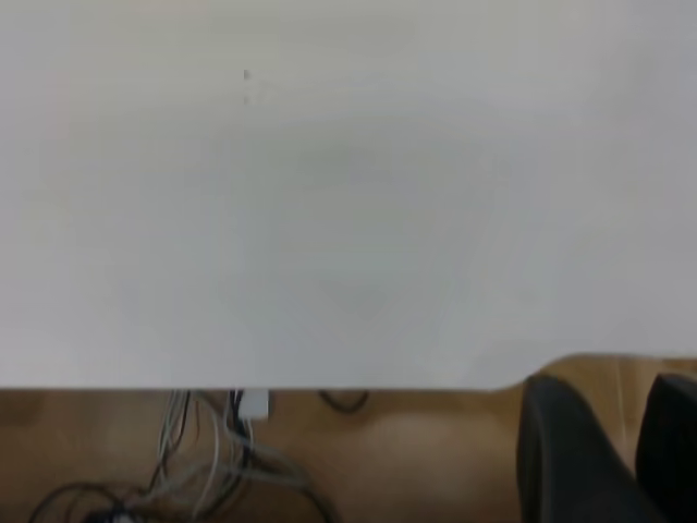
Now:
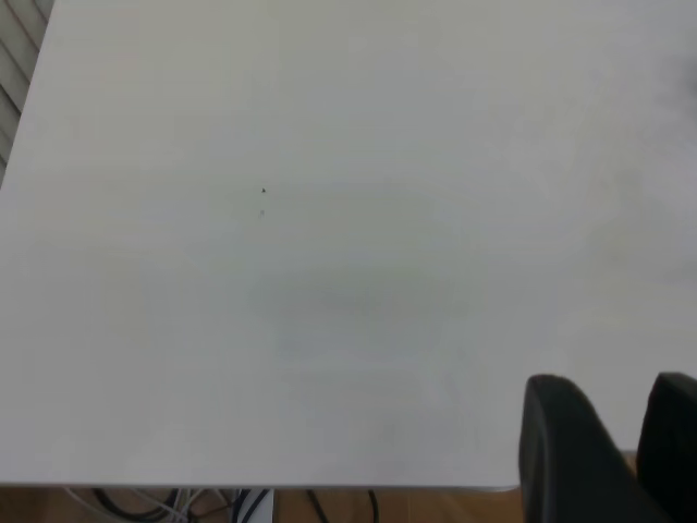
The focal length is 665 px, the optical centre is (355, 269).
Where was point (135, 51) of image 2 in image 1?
out of view
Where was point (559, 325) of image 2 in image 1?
[555, 226]
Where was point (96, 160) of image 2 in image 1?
[60, 43]
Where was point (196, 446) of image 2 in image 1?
[186, 350]
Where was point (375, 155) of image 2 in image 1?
[366, 36]
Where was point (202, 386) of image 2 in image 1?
[189, 291]
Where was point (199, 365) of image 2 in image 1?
[185, 270]
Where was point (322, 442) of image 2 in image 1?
[313, 347]
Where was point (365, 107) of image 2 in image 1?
out of view
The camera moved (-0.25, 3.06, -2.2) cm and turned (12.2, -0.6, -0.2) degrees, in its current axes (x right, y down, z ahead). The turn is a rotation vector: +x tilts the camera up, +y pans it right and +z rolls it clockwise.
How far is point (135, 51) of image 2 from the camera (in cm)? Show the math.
Match in image 1: out of view, so can't triangulate
Depth by eye ≈ 61.3 cm
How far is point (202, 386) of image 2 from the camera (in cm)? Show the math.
Match in image 1: (189, 291)
Lens distortion: small
Without the rotation = (189, 291) rotated by (-12.2, 0.6, 0.2) degrees = (191, 435)
Disparity in y = 435 - 386 = 49 px
Pixels from centre = 435 - 269 = 166 px
Depth = (focal length · move down - pixels from centre · move ahead) / disparity = (665 · 3.06 - 166 · (-2.2)) / 49 = (2034.9 - (-365.2)) / 49 = 2400.1 / 49 = 49.0 cm
